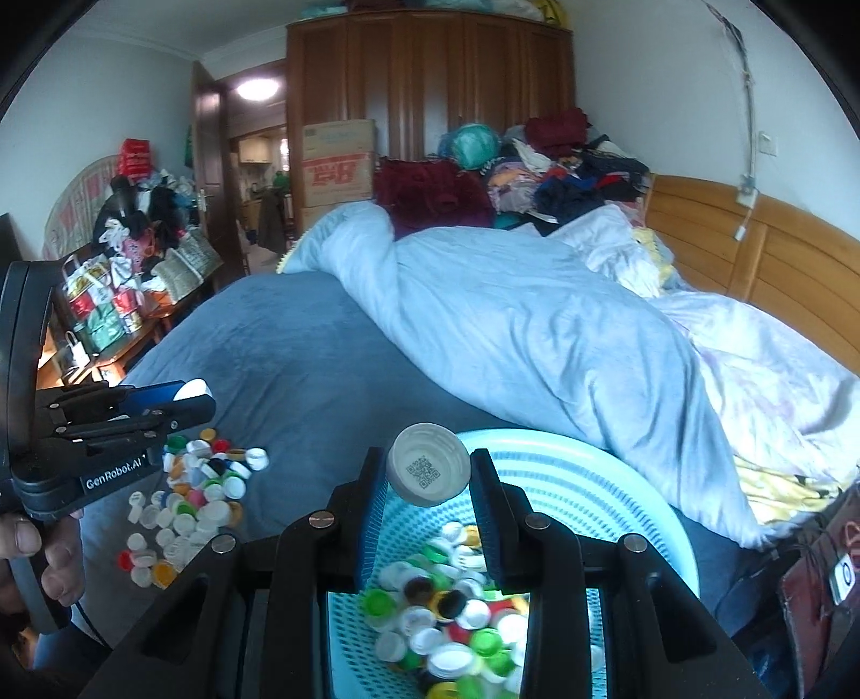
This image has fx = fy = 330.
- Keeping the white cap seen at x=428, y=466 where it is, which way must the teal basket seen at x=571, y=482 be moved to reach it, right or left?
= left
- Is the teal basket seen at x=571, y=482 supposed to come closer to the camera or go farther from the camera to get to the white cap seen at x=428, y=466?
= closer
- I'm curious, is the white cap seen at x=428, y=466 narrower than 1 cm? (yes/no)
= no
